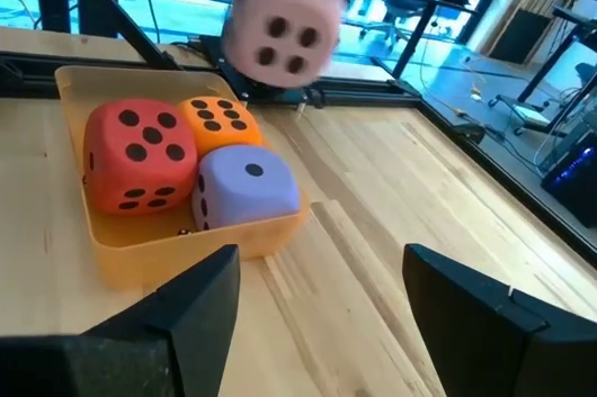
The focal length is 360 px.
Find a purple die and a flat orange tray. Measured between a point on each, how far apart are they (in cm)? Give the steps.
Purple die: pixel (246, 186), depth ~ 30.9 cm
Flat orange tray: pixel (197, 245), depth ~ 28.6 cm
Offset in the image plane ~ 5.9 cm
Depth offset = 30.9 - 28.6 = 2.3 cm
Total distance = sqrt(offset in the image plane**2 + depth offset**2) = sqrt(5.9**2 + 2.3**2) = 6.3 cm
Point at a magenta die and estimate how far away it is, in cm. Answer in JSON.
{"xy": [135, 155], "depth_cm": 29.3}
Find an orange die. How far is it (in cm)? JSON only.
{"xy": [221, 120], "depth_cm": 36.0}
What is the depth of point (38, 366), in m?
0.03
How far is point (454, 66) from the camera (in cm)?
429.3
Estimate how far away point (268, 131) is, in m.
0.54
